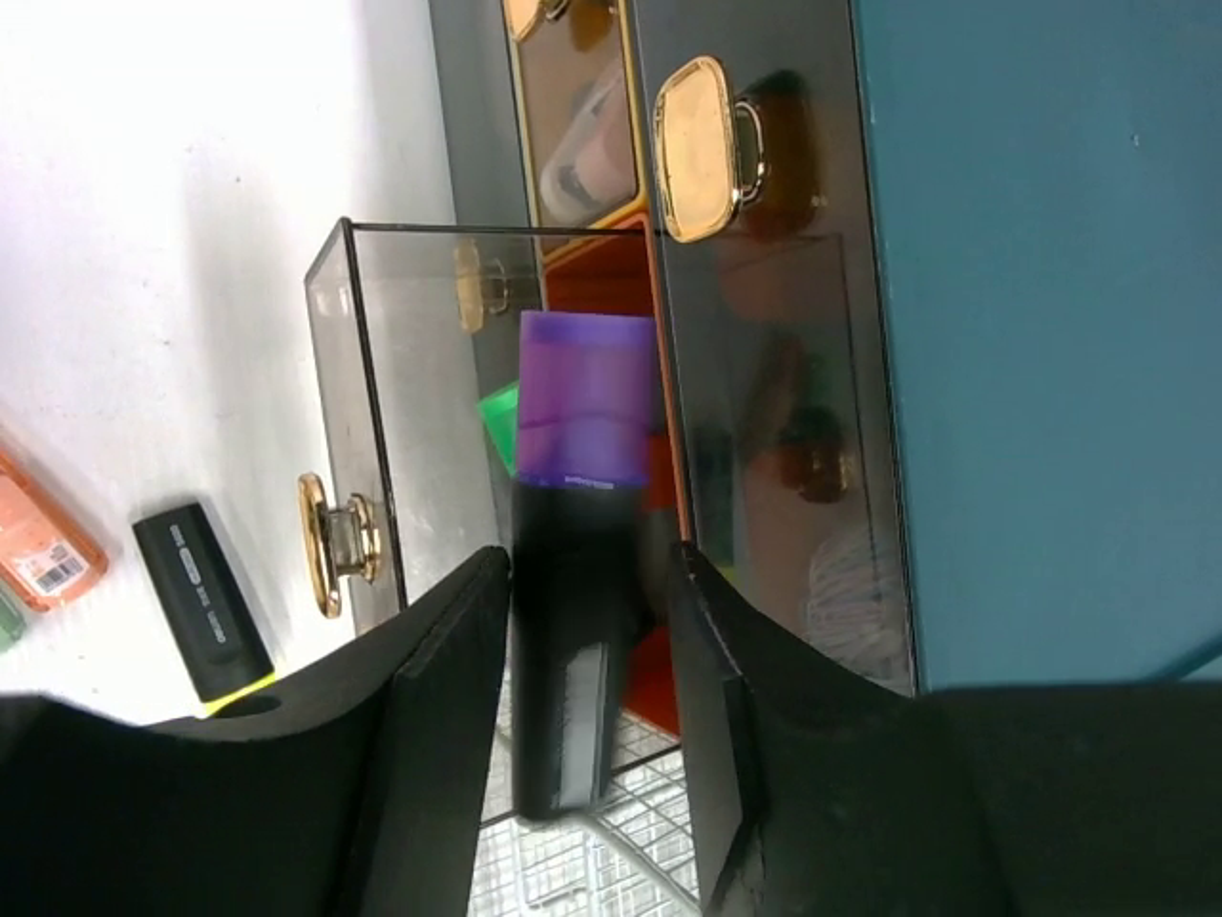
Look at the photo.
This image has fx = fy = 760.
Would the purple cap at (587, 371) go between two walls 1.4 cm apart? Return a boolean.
False
